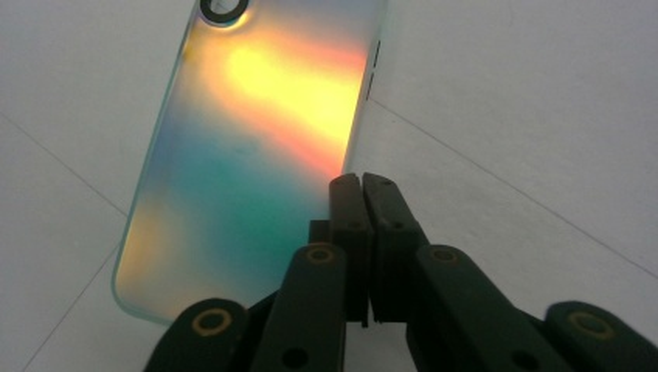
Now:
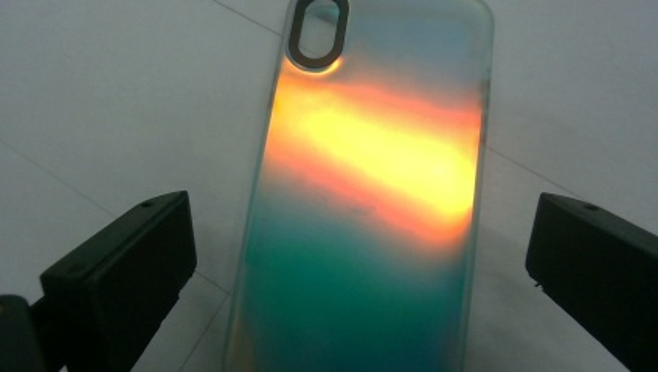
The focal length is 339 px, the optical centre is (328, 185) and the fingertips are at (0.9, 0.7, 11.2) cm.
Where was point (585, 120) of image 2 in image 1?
[478, 83]
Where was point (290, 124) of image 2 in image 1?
[194, 74]
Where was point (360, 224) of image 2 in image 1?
[242, 163]
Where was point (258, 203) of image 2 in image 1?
[158, 141]
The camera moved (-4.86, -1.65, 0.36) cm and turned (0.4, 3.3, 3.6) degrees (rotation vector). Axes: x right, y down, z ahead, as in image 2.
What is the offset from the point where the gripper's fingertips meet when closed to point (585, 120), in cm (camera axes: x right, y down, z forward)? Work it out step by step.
Match in image 1: (478, 83)
Lens distortion: small
With the camera's turn undone = (478, 83) rotated by (-0.4, -3.3, -3.6) degrees = (449, 79)
Disparity in x = 449 - 585 = -136 px
Pixels from centre = 449 - 328 = 121 px
Depth = (focal length * move right - pixels from centre * move ahead) / disparity = (339 * (-4.86) - 121 * 0.36) / (-136) = (-1647.54 - 43.56) / (-136) = -1691.1 / (-136) = 12.4 cm
Right of the camera = (x - centre x) * depth / focal length = (585 - 328) * 12.4 / 339 = 9.4 cm
Down from the camera = (y - centre y) * depth / focal length = (120 - 185) * 12.4 / 339 = -2.4 cm
From the fingertips = (right, down, depth) - fingertips = (9.4, -2.4, 12.4) - (0.9, 0.7, 11.2) = (8.5, -3.1, 1.2) cm
If I closed now, would that point be between the fingertips? no
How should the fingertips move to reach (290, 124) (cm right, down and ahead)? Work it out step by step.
Match in image 1: (194, 74)
Lens distortion: small
With the camera's turn undone = (194, 74) rotated by (-0.4, -3.3, -3.6) degrees = (164, 83)
Disparity in x = 164 - 290 = -126 px
Pixels from centre = 164 - 328 = -164 px
Depth = (focal length * move right - pixels from centre * move ahead) / disparity = (339 * (-4.86) - (-164) * 0.36) / (-126) = (-1647.54 - (-59.04)) / (-126) = -1588.5 / (-126) = 12.6 cm
Right of the camera = (x - centre x) * depth / focal length = (290 - 328) * 12.6 / 339 = -1.4 cm
Down from the camera = (y - centre y) * depth / focal length = (124 - 185) * 12.6 / 339 = -2.3 cm
From the fingertips = (right, down, depth) - fingertips = (-1.4, -2.3, 12.6) - (0.9, 0.7, 11.2) = (-2.3, -3.0, 1.4) cm
If I closed now, would that point be between the fingertips? no
